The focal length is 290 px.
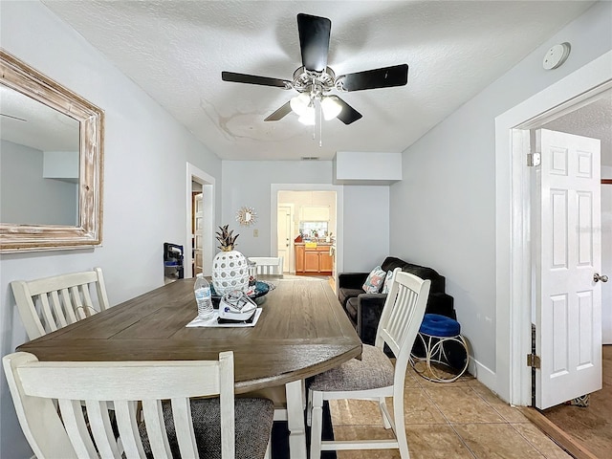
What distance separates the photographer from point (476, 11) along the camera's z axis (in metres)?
1.46

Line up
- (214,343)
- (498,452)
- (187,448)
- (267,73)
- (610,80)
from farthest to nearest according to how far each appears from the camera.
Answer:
1. (267,73)
2. (498,452)
3. (610,80)
4. (214,343)
5. (187,448)

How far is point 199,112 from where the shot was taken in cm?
274

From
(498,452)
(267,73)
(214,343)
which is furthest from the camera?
(267,73)

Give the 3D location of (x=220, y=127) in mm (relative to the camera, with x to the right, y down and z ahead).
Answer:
(-920, -1095, 3143)

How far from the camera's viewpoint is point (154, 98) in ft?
7.99

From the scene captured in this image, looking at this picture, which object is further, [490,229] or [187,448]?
[490,229]

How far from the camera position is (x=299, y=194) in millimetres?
8844

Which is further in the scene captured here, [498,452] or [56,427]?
[498,452]

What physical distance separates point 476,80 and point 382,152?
2.06 metres

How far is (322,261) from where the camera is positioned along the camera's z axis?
8.44m

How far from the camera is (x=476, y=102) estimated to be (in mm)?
2359

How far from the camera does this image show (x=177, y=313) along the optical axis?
1446 mm

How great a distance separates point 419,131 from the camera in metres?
3.29

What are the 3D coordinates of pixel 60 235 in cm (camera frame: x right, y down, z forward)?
(-127, 3, 151)

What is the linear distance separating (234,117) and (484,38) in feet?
6.81

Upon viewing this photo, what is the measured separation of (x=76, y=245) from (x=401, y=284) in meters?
1.80

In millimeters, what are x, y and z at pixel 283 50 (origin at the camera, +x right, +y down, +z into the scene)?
(-136, -1087, 1771)

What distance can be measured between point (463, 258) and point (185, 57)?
8.71ft

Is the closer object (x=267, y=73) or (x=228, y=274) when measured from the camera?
(x=228, y=274)

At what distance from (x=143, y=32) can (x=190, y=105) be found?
95 cm

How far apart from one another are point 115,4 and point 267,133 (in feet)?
6.38

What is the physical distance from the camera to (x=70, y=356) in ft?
3.13
